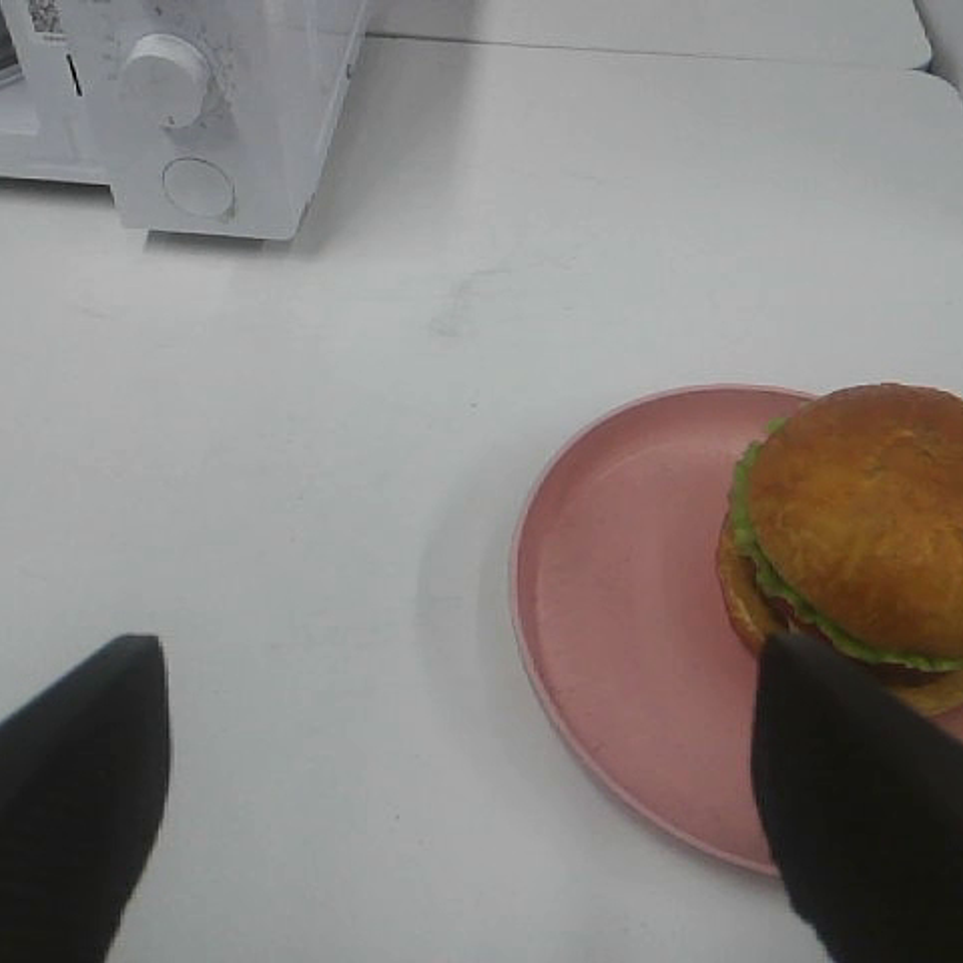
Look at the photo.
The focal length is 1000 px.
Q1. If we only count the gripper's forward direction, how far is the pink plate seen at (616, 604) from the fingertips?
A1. Ignoring sideways offset, the pink plate seen at (616, 604) is ahead of the fingertips along the tool axis by 24.0 cm.

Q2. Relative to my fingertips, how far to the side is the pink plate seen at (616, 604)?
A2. Seen from the wrist camera, the pink plate seen at (616, 604) is offset from the fingertips by 6.5 cm to the right.

